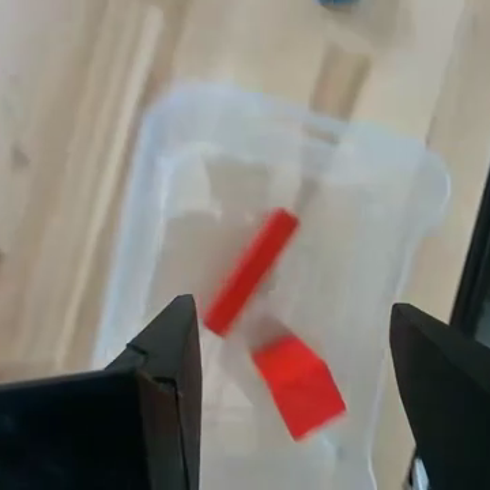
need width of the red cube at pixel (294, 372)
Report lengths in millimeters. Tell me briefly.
I'd estimate 29 millimeters.

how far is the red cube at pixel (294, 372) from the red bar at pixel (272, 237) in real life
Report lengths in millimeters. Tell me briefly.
About 72 millimeters apart.

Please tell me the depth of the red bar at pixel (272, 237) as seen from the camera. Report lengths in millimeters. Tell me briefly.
240 millimeters or so.

